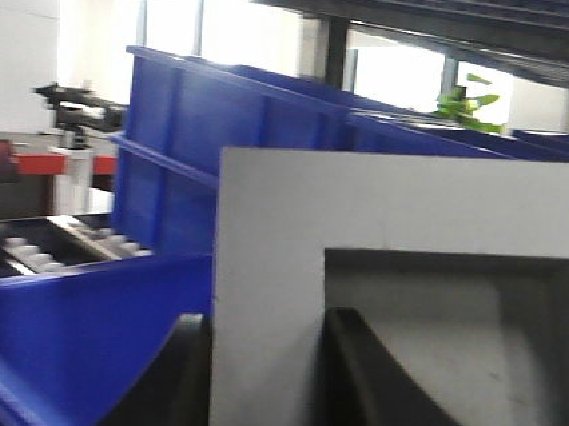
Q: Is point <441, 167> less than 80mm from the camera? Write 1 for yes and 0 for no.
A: 0
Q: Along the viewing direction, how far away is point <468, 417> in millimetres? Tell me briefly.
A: It's roughly 127mm from the lens.
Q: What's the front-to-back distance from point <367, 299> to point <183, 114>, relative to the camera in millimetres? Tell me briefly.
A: 888mm farther.
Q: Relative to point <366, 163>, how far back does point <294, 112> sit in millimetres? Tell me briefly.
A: 701mm farther.
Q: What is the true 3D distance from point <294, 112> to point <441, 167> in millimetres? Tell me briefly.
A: I'd say 710mm.
